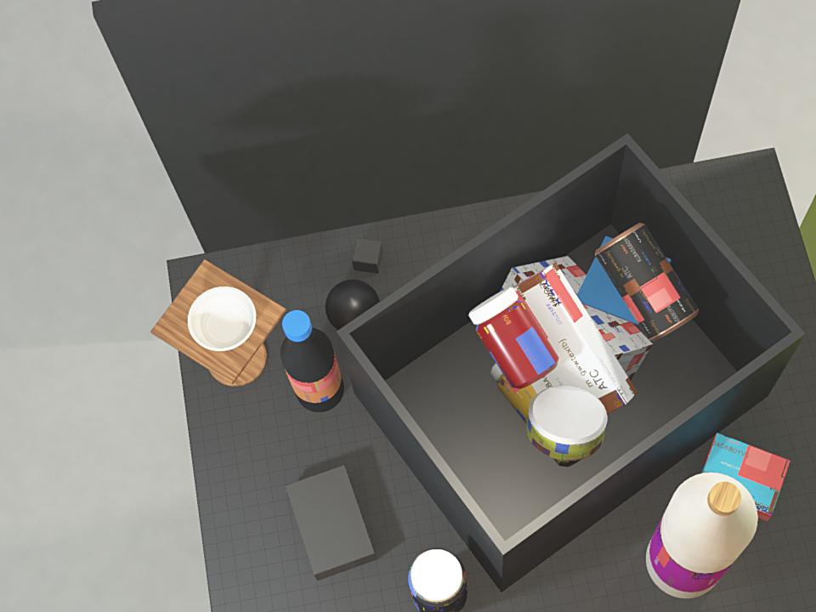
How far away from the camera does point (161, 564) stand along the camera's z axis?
254.7 cm

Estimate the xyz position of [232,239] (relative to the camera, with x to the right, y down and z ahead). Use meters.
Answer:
(-0.283, -0.108, 2.304)

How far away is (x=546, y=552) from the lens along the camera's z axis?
161.4 cm

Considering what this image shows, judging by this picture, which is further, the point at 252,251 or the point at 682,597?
the point at 252,251

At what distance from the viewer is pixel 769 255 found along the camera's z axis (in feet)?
5.857

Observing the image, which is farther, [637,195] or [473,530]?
[637,195]

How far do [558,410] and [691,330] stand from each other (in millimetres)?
293

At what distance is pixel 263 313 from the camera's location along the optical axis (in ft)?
5.403

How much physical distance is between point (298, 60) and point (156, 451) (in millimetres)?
1024

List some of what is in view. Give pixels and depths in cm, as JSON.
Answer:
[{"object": "box", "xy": [331, 523], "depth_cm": 165.3}]

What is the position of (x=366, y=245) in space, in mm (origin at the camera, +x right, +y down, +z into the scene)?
(-52, -76, 1784)

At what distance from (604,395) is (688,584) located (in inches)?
8.84

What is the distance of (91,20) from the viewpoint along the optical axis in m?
2.969

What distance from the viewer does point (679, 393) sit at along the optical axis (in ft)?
5.655

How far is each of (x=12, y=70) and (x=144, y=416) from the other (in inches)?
32.04

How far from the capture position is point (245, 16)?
173.4 centimetres

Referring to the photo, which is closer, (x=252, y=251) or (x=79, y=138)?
(x=252, y=251)

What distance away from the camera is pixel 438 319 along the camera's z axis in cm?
168.8
